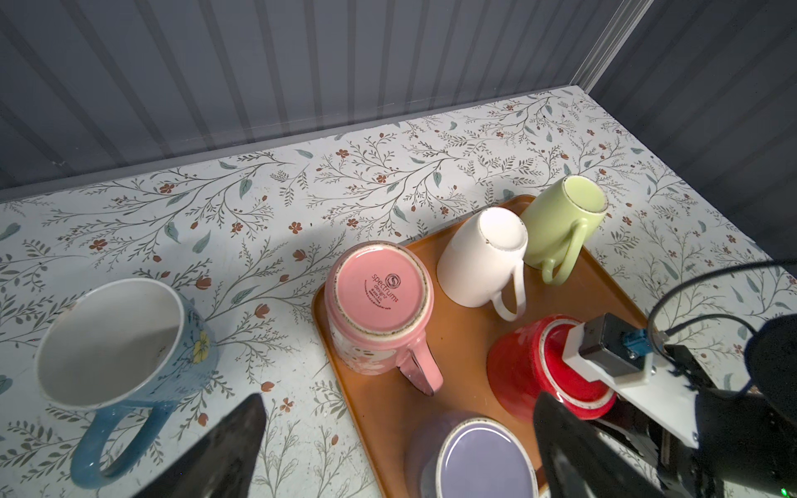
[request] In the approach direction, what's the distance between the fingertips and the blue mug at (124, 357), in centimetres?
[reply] 11 centimetres
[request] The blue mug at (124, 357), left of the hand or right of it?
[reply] left
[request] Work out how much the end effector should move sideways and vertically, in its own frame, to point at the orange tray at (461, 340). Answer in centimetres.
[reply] 7 centimetres right, 15 centimetres down
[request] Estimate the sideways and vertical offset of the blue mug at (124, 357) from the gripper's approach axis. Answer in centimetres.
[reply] 24 centimetres left, 10 centimetres down
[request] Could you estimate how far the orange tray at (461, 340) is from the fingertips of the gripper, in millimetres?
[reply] 245 millimetres
